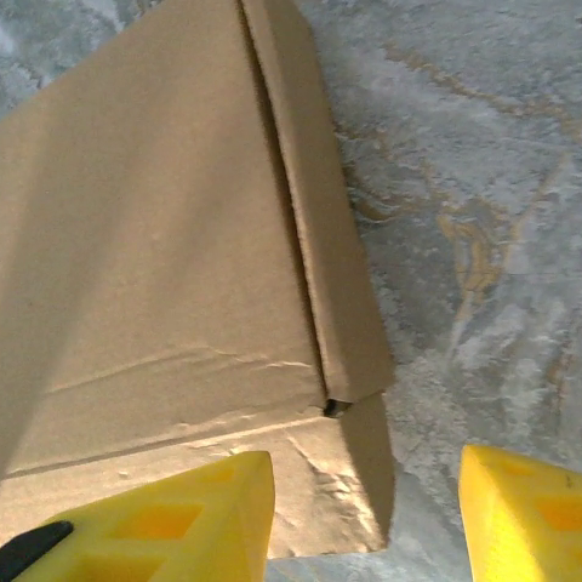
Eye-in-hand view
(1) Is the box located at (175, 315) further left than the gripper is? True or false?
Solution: true
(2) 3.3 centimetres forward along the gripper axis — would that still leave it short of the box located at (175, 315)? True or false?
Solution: true
